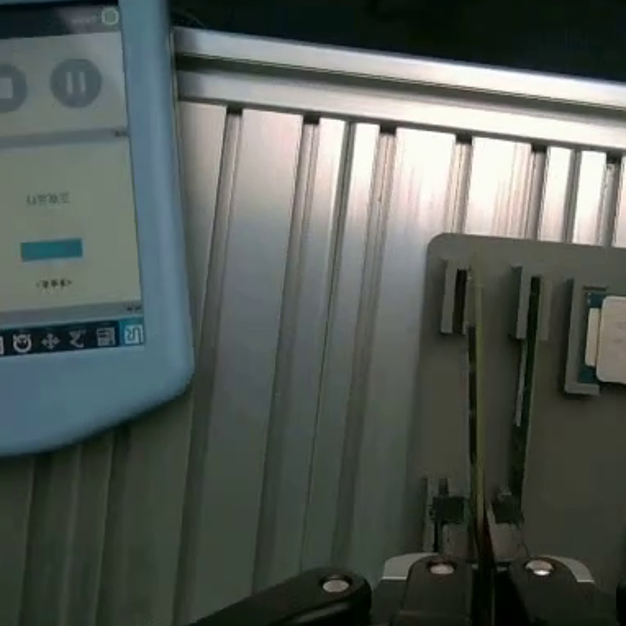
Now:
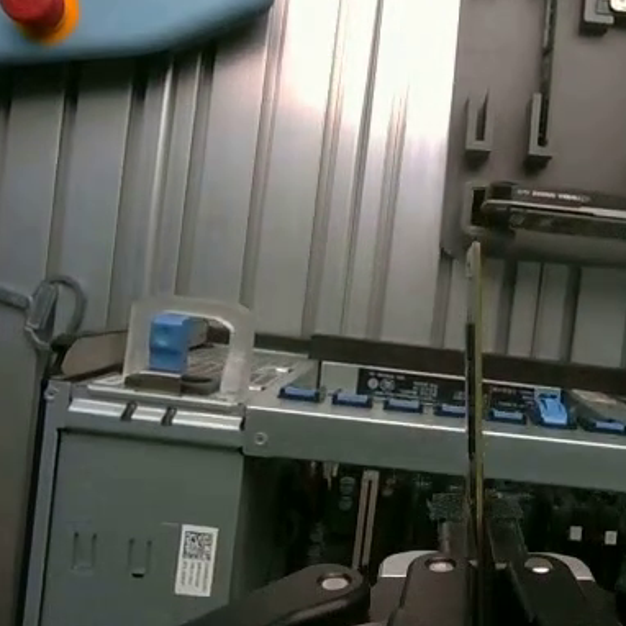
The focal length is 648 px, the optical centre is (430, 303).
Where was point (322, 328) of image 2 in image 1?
out of view
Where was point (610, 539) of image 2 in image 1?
out of view
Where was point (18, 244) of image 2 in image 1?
out of view
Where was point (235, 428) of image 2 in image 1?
out of view
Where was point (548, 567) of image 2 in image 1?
on the gripper
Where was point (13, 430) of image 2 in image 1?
out of view
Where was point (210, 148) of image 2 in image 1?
[128, 526]
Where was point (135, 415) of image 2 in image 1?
out of view
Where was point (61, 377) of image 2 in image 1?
out of view
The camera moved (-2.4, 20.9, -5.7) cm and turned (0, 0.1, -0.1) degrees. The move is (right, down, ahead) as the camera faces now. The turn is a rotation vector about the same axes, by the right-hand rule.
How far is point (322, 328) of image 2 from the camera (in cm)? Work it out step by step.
Match in image 1: out of view, so can't triangulate
Depth ≈ 39.4 cm
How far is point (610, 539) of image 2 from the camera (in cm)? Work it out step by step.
Match in image 1: out of view, so can't triangulate
Depth ≈ 36.6 cm
